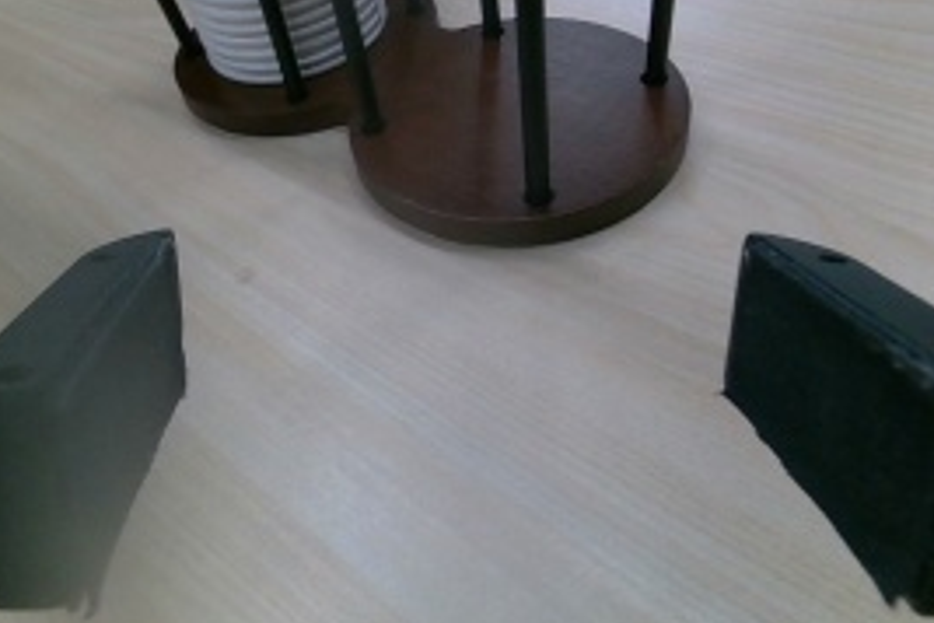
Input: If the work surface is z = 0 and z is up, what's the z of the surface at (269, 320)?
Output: Its height is 0.0 centimetres.
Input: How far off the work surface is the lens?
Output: The camera is at 15.7 centimetres.
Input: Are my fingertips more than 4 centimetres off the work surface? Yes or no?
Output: Yes.
